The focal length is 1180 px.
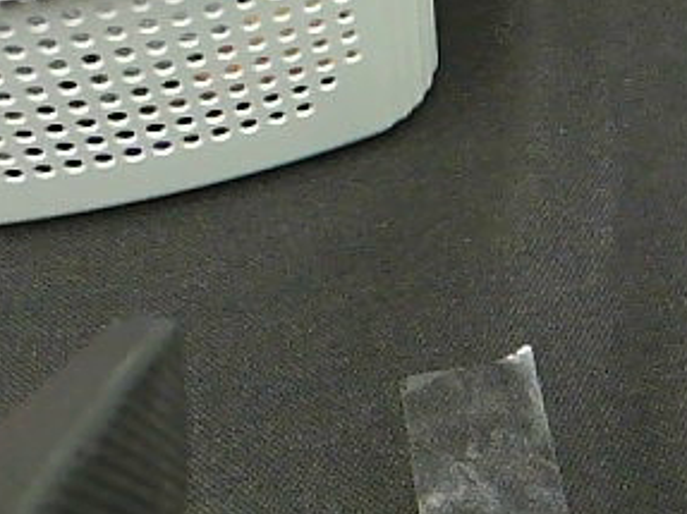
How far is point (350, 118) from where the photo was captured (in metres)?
0.439

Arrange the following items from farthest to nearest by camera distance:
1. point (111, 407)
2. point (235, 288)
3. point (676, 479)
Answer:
point (235, 288) > point (676, 479) > point (111, 407)

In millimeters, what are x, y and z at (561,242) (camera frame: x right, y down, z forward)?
(78, -5, 423)

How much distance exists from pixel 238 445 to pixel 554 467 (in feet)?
0.334

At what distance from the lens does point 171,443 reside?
0.119 metres

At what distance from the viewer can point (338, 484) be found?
0.388 m

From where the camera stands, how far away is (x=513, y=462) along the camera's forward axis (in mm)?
383

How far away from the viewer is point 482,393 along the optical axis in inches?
15.63

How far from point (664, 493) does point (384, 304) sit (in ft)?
0.369

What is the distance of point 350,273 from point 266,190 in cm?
5.1

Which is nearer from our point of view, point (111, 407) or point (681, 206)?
point (111, 407)

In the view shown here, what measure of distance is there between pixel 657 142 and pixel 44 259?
23.2 centimetres

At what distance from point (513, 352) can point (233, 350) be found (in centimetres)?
9.6

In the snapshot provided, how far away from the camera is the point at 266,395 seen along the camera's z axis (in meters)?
0.409

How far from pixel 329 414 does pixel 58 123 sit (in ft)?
0.437

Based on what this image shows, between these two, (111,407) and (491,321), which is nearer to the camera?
(111,407)

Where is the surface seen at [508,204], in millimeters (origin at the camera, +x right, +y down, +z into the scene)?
(61, -19, 435)

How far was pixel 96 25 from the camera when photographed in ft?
1.217

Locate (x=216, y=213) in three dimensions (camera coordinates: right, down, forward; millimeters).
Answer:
(-47, -16, 451)

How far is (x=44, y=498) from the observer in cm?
8.8

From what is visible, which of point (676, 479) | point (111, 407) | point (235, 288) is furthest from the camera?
point (235, 288)

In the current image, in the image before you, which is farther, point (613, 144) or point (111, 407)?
point (613, 144)

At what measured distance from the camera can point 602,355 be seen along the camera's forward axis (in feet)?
1.306
